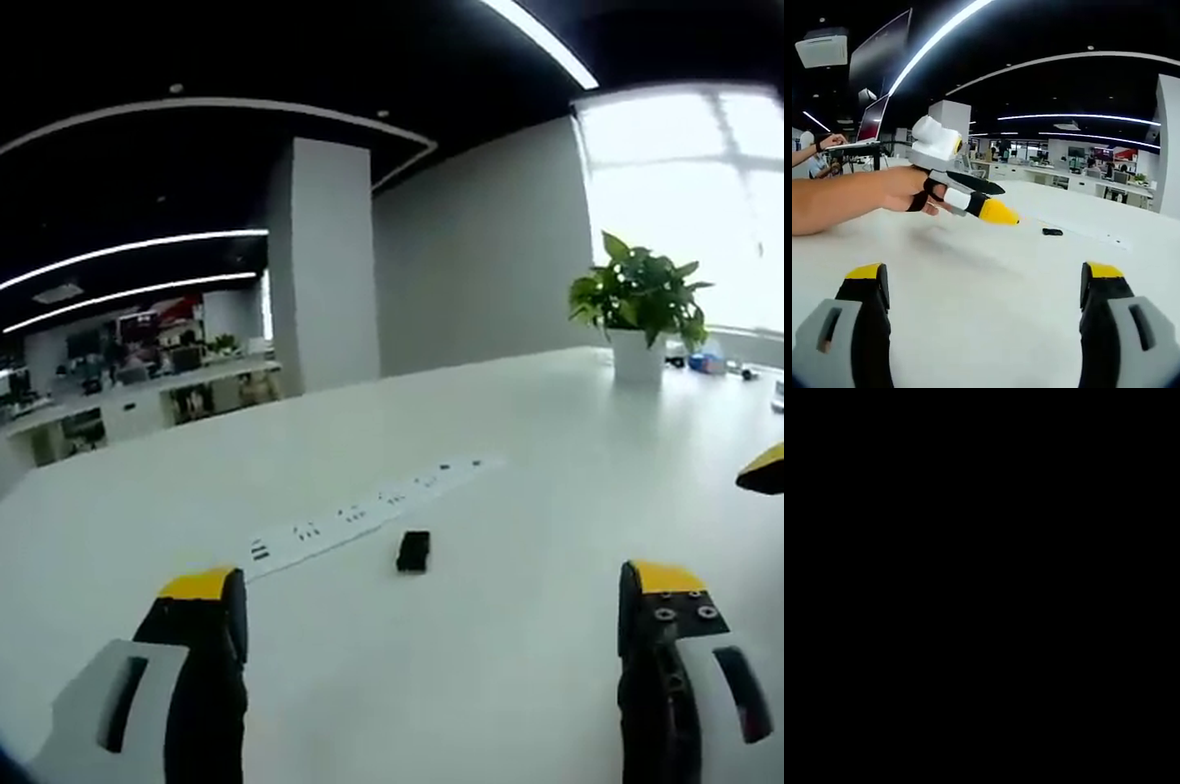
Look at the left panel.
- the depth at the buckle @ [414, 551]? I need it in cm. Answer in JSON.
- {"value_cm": 21.6}
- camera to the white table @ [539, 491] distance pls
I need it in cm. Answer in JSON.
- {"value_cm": 28.2}
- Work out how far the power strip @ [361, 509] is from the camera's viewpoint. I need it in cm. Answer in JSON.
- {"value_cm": 28.7}
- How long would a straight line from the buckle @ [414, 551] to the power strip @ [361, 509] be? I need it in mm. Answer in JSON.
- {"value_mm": 82}
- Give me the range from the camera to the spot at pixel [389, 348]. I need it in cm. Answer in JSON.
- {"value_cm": 369.1}
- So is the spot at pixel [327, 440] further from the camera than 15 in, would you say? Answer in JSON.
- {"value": true}
